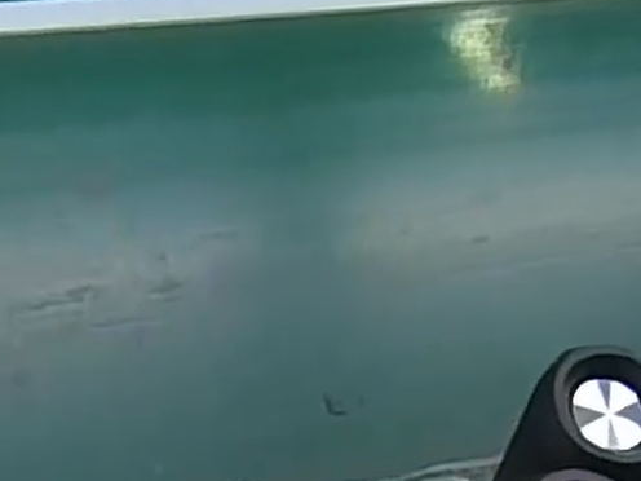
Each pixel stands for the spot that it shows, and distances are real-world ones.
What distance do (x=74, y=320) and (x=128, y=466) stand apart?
121mm

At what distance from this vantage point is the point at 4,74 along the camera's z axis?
3.049 ft

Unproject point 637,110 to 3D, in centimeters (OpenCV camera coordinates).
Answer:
(28.0, -11.5, 84.9)

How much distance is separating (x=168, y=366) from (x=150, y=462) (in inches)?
2.64

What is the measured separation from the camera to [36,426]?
0.585 m

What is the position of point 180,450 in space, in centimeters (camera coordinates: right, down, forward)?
(-8.2, 12.2, 58.9)

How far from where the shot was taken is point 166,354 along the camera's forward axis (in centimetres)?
63.3

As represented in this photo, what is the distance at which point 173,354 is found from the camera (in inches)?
25.17

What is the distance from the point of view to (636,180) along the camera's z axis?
31.58 inches

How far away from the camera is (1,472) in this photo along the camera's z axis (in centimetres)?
57.4

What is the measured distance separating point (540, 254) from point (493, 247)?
0.124 ft

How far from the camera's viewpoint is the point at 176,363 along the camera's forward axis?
2.081ft

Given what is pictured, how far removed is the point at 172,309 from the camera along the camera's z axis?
0.658 meters

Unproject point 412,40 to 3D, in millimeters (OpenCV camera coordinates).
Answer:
(88, -190, 920)

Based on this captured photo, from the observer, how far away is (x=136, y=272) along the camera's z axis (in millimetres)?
677
